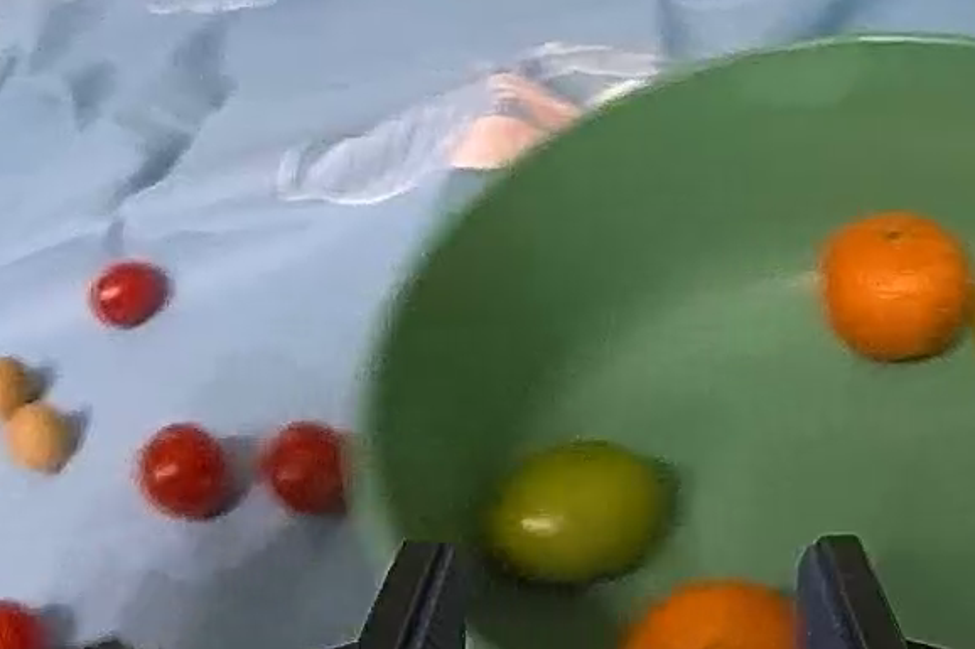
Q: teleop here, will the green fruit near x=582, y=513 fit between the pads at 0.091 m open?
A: yes
